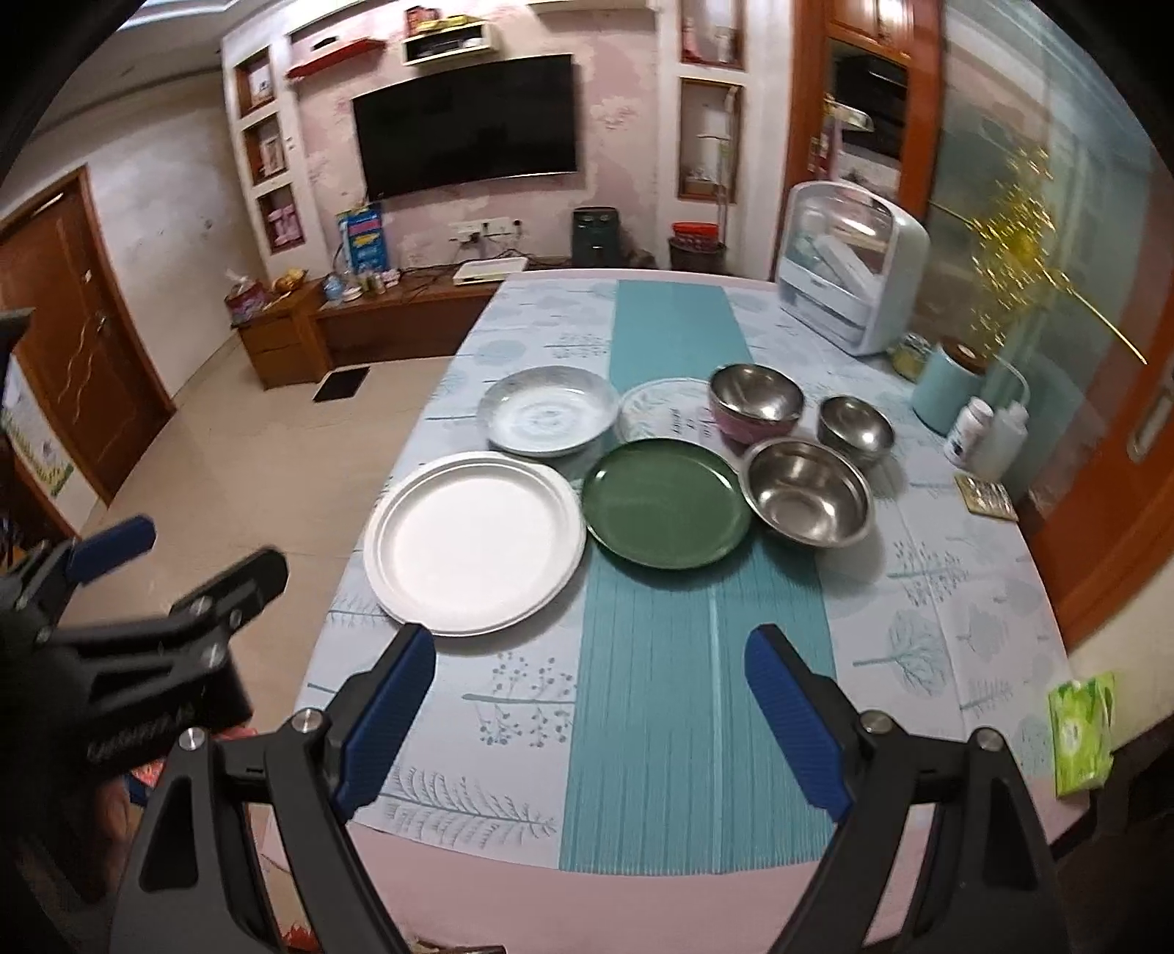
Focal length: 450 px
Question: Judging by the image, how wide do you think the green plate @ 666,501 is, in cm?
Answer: 17.2 centimetres

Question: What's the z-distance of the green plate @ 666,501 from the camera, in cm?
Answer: It's roughly 46.5 centimetres from the lens.

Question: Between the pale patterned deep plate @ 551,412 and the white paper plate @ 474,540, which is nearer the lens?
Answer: Pretty sure it's the white paper plate.

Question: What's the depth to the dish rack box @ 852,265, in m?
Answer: Maybe 0.600 metres.

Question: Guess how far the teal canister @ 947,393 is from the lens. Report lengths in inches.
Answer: It's about 19.8 inches away.

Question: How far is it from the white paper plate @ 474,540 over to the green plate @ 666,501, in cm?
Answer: About 20.2 centimetres, straight-line.

